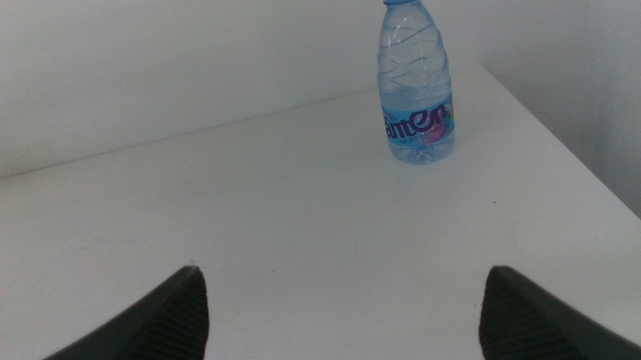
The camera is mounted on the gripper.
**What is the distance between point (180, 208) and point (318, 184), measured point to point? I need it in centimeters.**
About 14.7 cm

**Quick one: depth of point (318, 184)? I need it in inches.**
About 17.8 in

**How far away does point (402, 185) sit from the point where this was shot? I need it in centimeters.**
About 41.8 cm

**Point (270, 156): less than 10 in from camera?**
No

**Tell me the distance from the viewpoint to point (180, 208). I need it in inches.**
About 18.6 in

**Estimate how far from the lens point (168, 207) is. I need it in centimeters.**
About 47.9 cm

